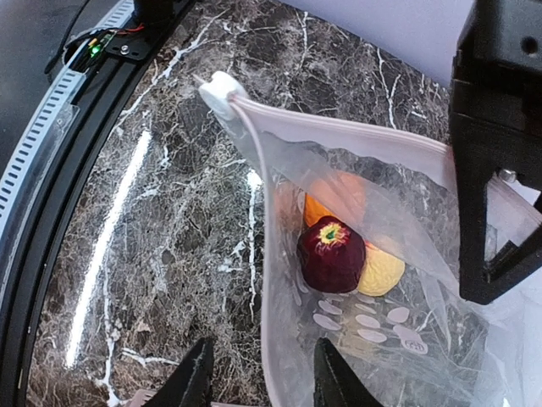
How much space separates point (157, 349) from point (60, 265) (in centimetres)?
14.8

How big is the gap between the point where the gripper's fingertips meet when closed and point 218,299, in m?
0.23

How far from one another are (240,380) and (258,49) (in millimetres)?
467

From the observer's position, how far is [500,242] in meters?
0.09

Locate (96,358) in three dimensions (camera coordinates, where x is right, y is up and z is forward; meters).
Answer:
(-0.190, -0.175, 0.260)

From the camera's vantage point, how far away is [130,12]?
37.9cm

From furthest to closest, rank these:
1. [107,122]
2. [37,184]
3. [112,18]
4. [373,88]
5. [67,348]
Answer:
1. [373,88]
2. [112,18]
3. [107,122]
4. [37,184]
5. [67,348]

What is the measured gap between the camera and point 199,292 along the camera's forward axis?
12.26 inches

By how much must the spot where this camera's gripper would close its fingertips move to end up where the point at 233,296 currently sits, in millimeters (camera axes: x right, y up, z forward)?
(-35, -54, 226)

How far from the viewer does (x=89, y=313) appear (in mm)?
272

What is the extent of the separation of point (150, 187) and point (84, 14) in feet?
1.15

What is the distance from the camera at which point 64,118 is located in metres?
0.31

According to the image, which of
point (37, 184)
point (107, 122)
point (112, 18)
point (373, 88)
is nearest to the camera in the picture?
point (37, 184)

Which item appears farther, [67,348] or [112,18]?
[112,18]

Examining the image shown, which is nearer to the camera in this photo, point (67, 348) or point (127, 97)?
point (67, 348)

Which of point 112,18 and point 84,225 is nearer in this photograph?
point 84,225

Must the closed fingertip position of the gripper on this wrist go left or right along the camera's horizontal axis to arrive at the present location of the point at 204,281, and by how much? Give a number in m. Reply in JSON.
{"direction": "left", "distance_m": 0.067}

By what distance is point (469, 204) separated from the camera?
77mm

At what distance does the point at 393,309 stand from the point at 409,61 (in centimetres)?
53.6

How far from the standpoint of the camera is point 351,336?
340mm

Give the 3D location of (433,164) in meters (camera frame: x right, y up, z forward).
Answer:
(0.056, 0.013, 0.085)

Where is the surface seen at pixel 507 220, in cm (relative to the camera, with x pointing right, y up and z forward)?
(9.0, -0.6, 8.1)

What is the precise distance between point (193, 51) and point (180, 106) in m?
0.10

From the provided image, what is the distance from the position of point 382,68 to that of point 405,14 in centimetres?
13.7

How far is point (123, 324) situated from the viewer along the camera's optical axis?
0.918ft

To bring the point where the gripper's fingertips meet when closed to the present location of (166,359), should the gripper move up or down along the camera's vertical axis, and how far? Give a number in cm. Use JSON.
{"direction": "down", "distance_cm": 12.2}

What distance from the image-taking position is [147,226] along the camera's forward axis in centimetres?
31.4
